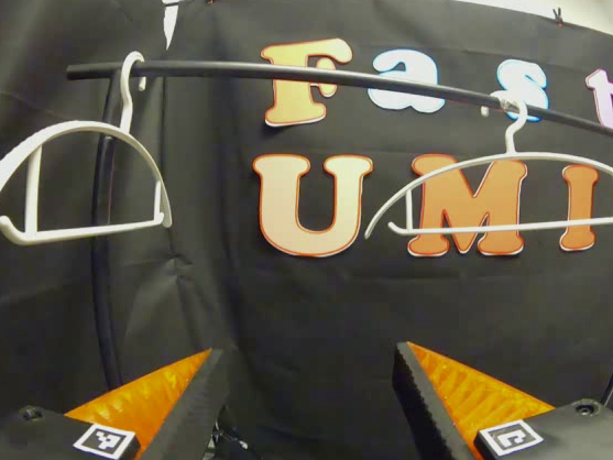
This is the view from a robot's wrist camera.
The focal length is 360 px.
distance from the black clothes rail at 364,80 to point 599,292 (mm) = 1082
the black clothes rail at 364,80 depth estimate (mm) = 337
range point 472,390 to point 467,188 (mm) = 911
depth to point 472,390 (mm) = 100
point 115,40 z-depth (mm) = 676
real distance point 222,434 to point 115,40 (mm) = 1392
point 274,376 → point 206,145 length (mm) = 842
